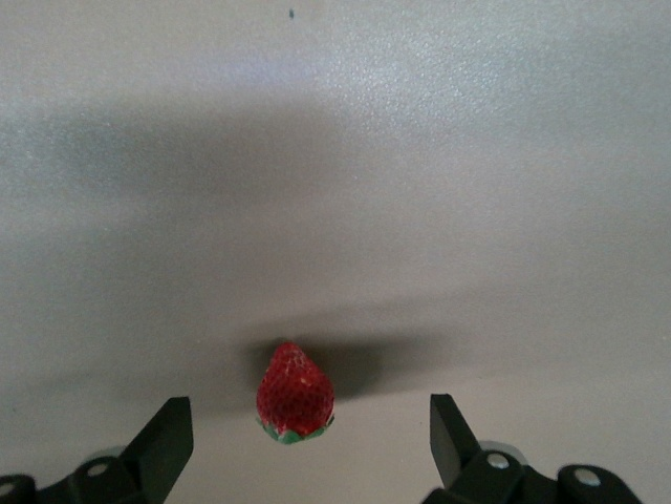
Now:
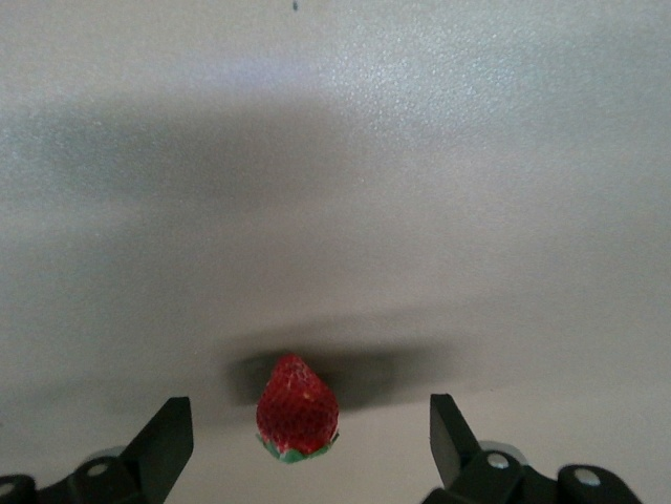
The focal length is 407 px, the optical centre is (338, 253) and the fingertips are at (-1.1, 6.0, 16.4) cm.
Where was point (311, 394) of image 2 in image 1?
[308, 380]
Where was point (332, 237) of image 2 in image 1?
[328, 231]
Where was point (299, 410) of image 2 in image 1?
[296, 394]
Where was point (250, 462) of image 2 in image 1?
[250, 445]
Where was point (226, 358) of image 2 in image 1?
[228, 346]
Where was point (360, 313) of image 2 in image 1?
[354, 303]
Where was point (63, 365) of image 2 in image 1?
[73, 354]
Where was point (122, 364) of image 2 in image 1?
[129, 353]
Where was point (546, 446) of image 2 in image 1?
[536, 432]
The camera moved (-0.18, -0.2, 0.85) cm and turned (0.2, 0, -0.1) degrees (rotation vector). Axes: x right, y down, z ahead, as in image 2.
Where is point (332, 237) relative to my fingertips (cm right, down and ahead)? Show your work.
Match in image 1: (328, 231)
Lens distortion: small
Without the rotation = (328, 231) rotated by (-0.2, 0, 0.1) degrees = (328, 232)
Parallax in y = 232 - 237 = -5 px, too small to triangulate
Estimated depth: about 14.6 cm
Right of the camera = (x - centre x) * depth / focal length = (332 - 338) * 14.6 / 407 = -0.2 cm
Down from the camera = (y - centre y) * depth / focal length = (237 - 253) * 14.6 / 407 = -0.6 cm
From the fingertips = (right, down, depth) - fingertips = (-0.2, -0.6, 14.6) - (-1.1, 6.0, 16.4) = (0.9, -6.6, -1.8) cm
If I closed now, would that point be between the fingertips? no
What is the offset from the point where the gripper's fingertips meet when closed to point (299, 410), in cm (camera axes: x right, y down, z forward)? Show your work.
Match in image 1: (296, 394)
Lens distortion: small
Without the rotation = (296, 394) rotated by (-0.2, 0, 0.1) degrees = (296, 396)
Parallax in y = 396 - 410 = -14 px
Pixels from centre = 396 - 253 = 143 px
Depth = (focal length * move down - pixels from centre * move ahead) / parallax = (407 * (-0.2) - 143 * 0.85) / (-14) = (-81.4 - 121.55) / (-14) = -202.95 / (-14) = 14.5 cm
Right of the camera = (x - centre x) * depth / focal length = (299 - 338) * 14.5 / 407 = -1.4 cm
Down from the camera = (y - centre y) * depth / focal length = (410 - 253) * 14.5 / 407 = 5.6 cm
From the fingertips = (right, down, depth) - fingertips = (-1.4, 5.6, 14.5) - (-1.1, 6.0, 16.4) = (-0.3, -0.4, -1.9) cm
If I closed now, would that point be between the fingertips? yes
